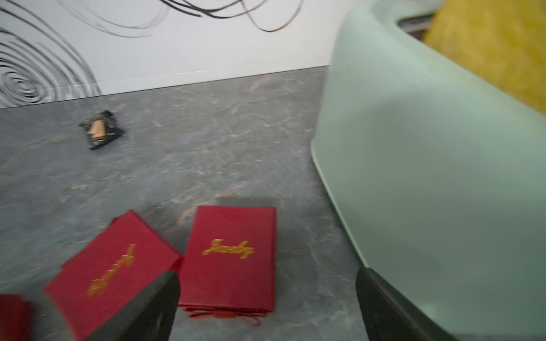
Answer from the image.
What's the straight-line gap from fingertip to the red jewelry box at (226,275)? Use cm. Just the number. 8.3
